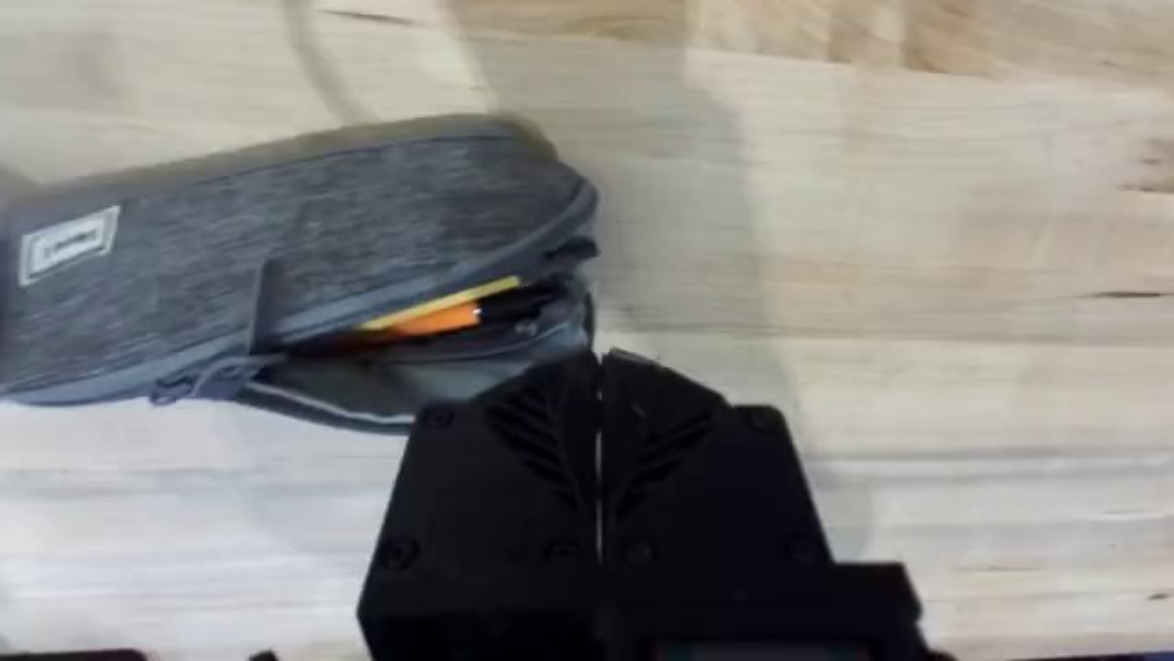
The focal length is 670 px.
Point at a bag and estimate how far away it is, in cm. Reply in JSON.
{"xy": [189, 285], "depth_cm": 21.2}
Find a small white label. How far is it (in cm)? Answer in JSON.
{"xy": [70, 241], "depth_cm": 23.6}
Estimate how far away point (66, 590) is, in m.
0.386
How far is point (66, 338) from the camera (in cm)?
21.2
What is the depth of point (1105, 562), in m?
0.502
